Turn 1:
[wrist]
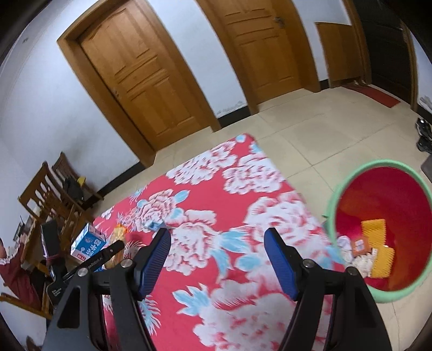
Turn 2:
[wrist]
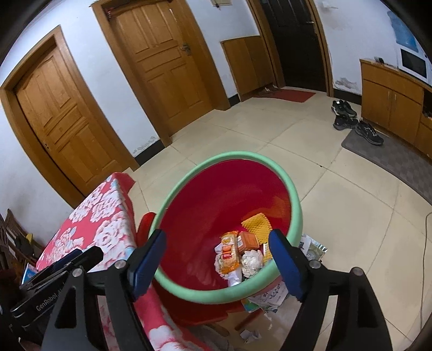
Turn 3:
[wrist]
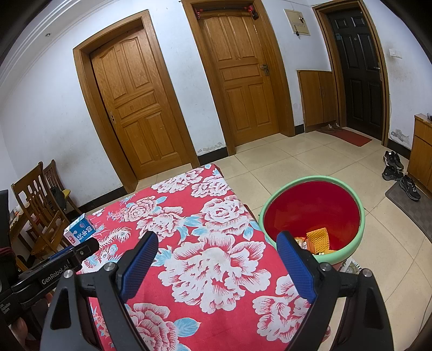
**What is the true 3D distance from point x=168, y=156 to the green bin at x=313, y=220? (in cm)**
188.0

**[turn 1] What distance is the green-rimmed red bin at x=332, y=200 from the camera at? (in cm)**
23.0

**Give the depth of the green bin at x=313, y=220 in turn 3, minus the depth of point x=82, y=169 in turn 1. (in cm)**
-120.4

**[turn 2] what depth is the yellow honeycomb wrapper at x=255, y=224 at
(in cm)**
41.5

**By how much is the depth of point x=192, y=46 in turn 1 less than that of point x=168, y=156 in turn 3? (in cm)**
94.8

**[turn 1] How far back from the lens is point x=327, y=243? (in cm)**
16.1

